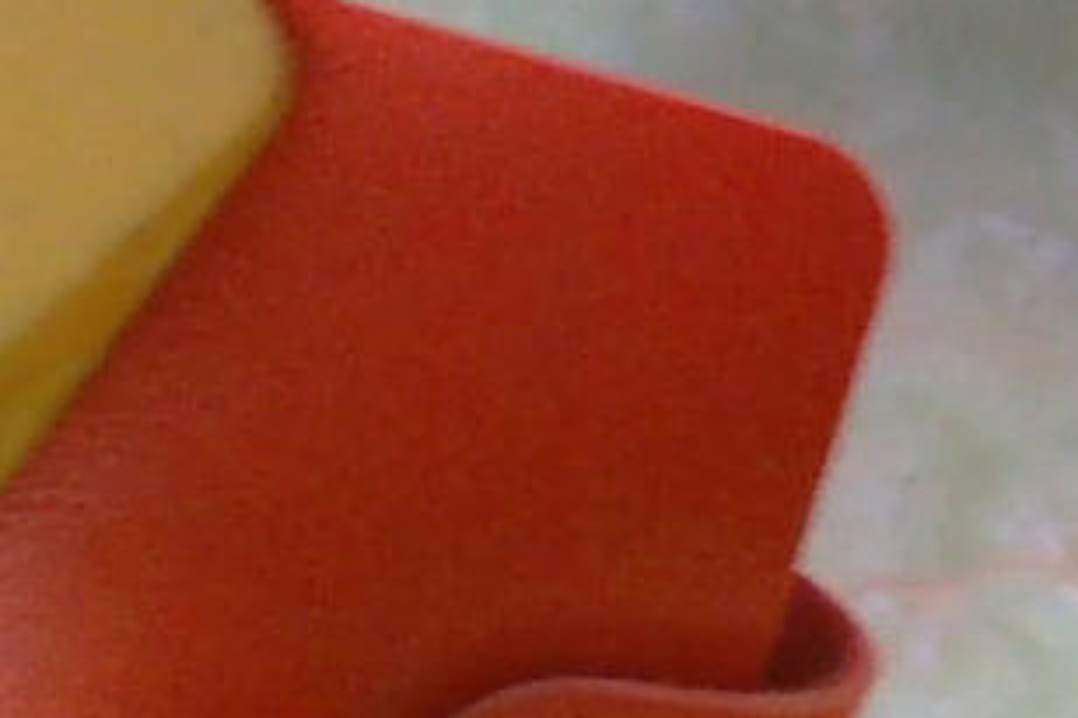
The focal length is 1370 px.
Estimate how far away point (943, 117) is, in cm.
25.9
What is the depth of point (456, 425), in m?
0.088
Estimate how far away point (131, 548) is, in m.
0.087
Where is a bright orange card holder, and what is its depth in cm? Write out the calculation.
Pixel: (432, 488)
Edge pixels: (27, 471), (857, 714)
Span in pixels = √((857 - 27)² + (714 - 471)²) = 865 px
True span ≈ 5.6 cm
Depth = focal length · true span / span in pixels = 1370 · 5.6 / 865 = 8.9 cm
